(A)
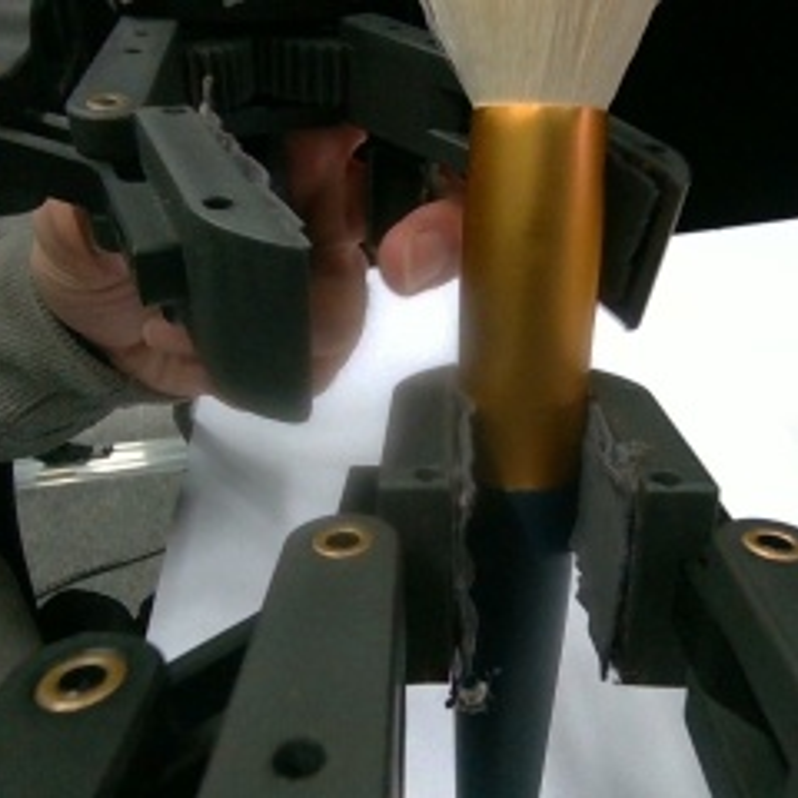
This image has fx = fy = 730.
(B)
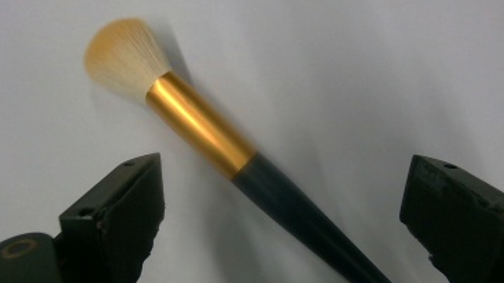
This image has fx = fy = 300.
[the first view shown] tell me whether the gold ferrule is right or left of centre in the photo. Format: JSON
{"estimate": "right"}
